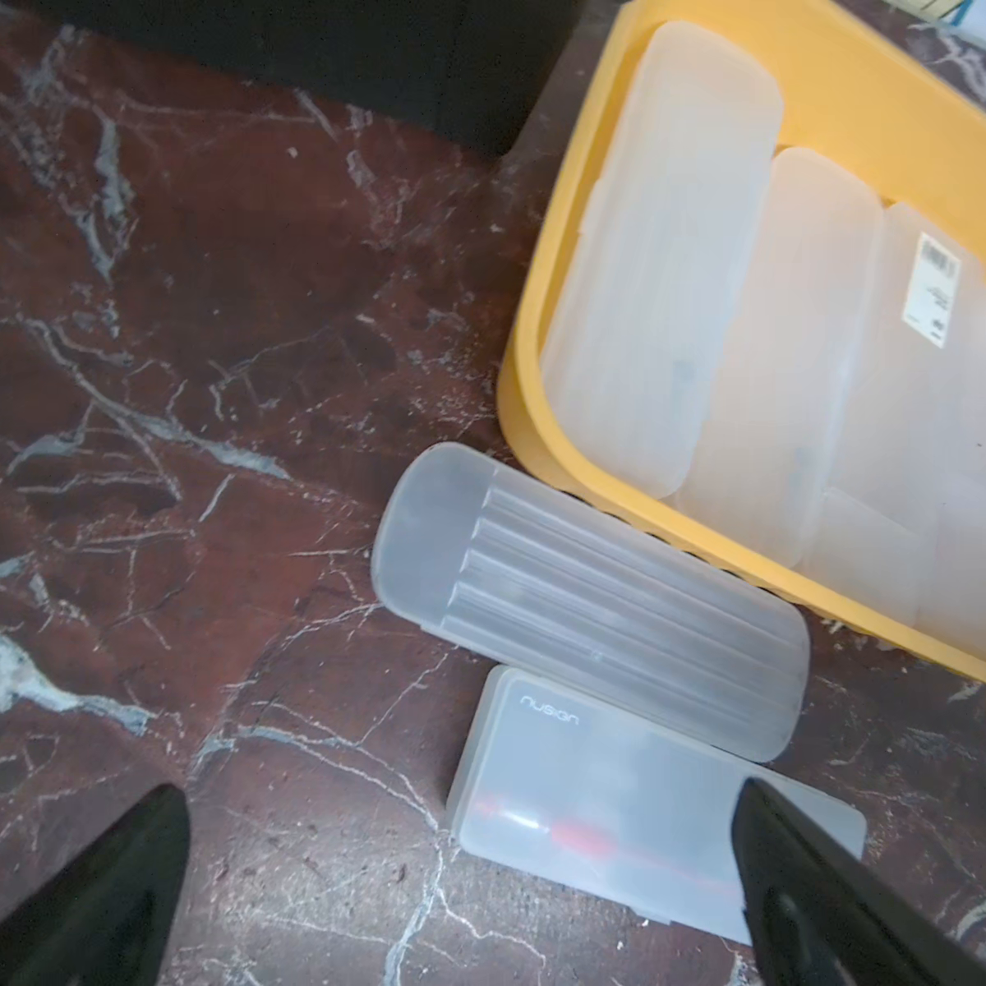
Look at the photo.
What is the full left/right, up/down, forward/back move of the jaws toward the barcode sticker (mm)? right 265 millimetres; up 48 millimetres; forward 262 millimetres
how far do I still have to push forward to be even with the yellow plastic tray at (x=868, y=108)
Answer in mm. about 270 millimetres
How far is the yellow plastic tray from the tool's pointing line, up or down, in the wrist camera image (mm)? up 124 millimetres
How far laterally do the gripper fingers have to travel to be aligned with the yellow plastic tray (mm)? right 209 millimetres
